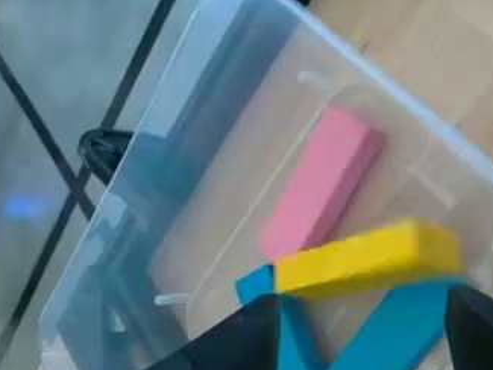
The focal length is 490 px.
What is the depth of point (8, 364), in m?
2.302
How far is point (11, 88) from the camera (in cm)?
225.6
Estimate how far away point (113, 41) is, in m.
1.771
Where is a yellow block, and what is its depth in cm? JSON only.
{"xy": [366, 258], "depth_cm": 17.7}
